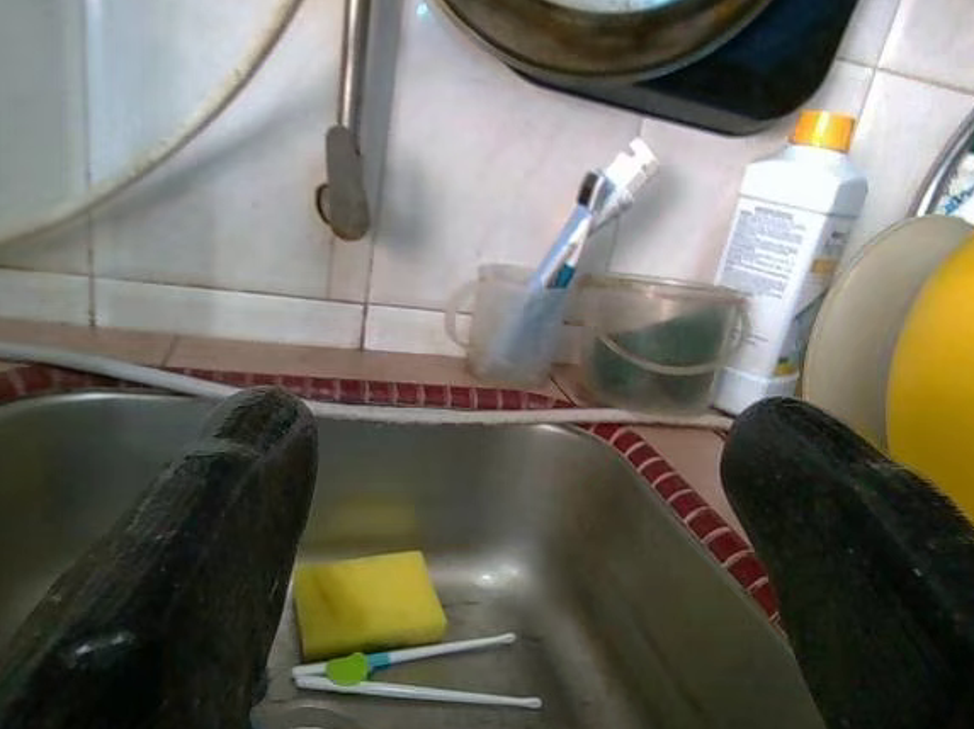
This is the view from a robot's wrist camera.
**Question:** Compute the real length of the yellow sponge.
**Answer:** Roughly 9.5 centimeters.

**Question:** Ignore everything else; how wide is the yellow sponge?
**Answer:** Best guess: 6.4 centimeters.

